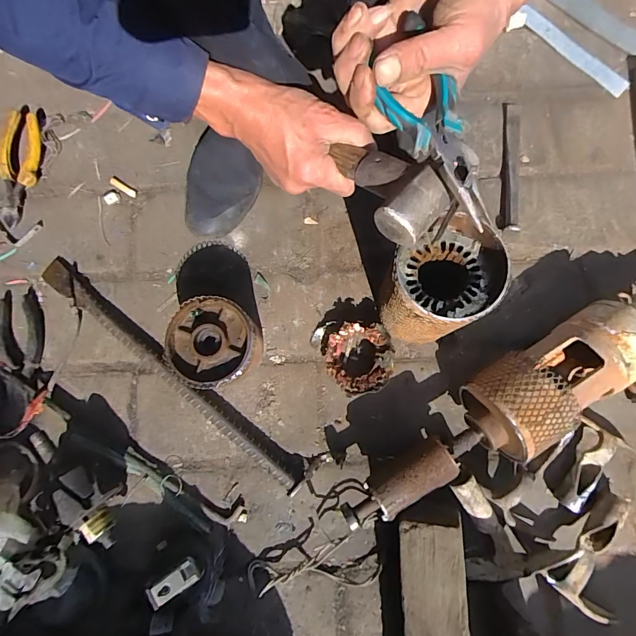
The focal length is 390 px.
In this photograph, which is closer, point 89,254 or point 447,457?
point 447,457

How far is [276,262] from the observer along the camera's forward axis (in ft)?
1.761

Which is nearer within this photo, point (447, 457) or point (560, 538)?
point (447, 457)

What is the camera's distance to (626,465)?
489 mm

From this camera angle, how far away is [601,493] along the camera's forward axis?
468mm

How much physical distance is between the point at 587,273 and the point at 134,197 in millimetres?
642

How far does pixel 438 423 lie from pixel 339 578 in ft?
0.726

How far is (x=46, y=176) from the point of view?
21.97 inches

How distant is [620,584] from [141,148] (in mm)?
845

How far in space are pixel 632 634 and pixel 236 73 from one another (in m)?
0.730

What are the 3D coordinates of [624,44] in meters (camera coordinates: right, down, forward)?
(0.482, -0.431, 0.613)

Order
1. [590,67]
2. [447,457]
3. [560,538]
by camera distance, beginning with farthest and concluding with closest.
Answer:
1. [590,67]
2. [560,538]
3. [447,457]

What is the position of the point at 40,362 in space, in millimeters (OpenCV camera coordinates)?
(-368, 59, 516)

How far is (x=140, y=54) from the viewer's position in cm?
29.7

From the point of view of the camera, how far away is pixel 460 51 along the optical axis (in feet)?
0.840

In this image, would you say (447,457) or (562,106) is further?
(562,106)

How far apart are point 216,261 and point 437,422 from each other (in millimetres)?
364

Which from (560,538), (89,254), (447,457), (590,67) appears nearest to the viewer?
(447,457)

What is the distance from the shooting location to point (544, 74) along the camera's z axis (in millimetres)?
602

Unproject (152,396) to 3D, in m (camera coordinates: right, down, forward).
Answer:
(-0.218, 0.104, 0.511)

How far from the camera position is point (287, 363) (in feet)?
1.683

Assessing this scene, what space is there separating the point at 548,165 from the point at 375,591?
0.618m

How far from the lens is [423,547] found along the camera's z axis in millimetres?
389
